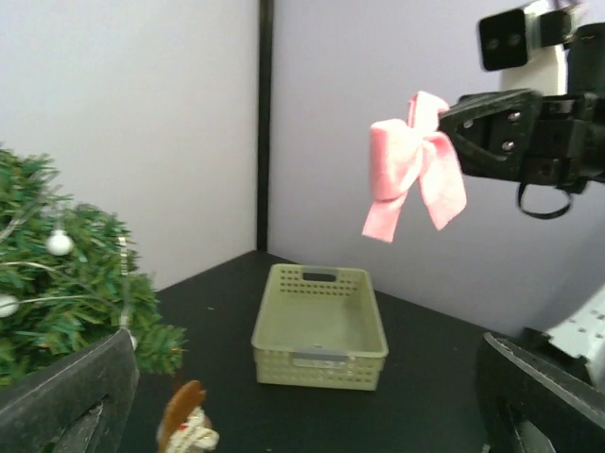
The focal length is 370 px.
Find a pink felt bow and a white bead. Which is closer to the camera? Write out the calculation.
Pink felt bow: at (408, 153), depth ≈ 21.8 cm
White bead: at (60, 244), depth ≈ 26.1 cm
Comparison: 21.8 < 26.1
Closer: pink felt bow
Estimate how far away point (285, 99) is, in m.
0.992
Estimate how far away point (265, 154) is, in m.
1.053
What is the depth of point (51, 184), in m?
0.642
